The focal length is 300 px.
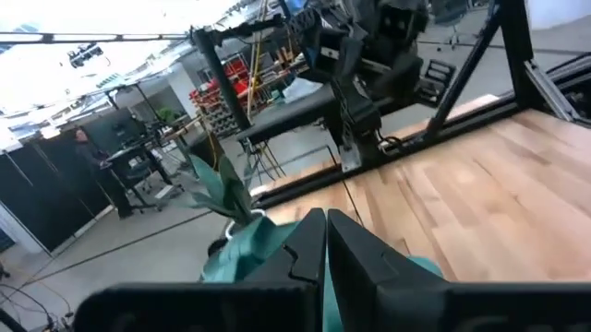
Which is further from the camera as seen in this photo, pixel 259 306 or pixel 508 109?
pixel 508 109

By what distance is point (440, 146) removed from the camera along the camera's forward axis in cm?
78.0

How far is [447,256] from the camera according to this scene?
468 millimetres

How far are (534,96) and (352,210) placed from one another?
0.547 meters

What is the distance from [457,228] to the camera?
512 millimetres

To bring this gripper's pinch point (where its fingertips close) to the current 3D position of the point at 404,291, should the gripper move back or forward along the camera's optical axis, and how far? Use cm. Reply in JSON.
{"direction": "back", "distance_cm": 6.2}

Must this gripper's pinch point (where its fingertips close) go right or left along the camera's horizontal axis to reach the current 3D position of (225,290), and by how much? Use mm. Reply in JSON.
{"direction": "left", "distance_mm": 19}

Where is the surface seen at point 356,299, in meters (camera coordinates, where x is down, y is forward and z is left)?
(0.030, 0.070, -0.014)

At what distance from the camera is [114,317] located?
0.036 metres

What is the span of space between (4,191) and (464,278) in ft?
18.424

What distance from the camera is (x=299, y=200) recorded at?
0.906 m

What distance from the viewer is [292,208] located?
0.885 metres

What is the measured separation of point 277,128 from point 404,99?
3.473 ft

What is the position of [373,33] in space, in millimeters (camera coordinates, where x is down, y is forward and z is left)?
(-183, 402, -102)

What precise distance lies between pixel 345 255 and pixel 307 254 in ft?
0.041

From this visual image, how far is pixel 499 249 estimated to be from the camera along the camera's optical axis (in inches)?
17.25

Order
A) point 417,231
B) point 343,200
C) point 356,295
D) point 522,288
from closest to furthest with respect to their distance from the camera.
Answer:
point 522,288, point 356,295, point 417,231, point 343,200

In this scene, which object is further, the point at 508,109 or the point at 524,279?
the point at 508,109

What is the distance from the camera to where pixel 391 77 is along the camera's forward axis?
0.374 metres

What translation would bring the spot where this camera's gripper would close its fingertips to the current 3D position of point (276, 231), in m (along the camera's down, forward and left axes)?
(0.112, 0.517, 0.056)

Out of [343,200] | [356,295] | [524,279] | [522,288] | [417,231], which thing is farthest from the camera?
[343,200]

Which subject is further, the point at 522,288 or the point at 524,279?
the point at 524,279

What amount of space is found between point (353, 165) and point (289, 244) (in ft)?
2.815

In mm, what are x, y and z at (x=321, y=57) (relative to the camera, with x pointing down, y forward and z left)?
(-168, 448, -35)

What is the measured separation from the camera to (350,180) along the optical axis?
2.797 ft

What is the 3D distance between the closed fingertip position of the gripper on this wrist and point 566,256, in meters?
0.446

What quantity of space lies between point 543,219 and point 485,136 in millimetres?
325
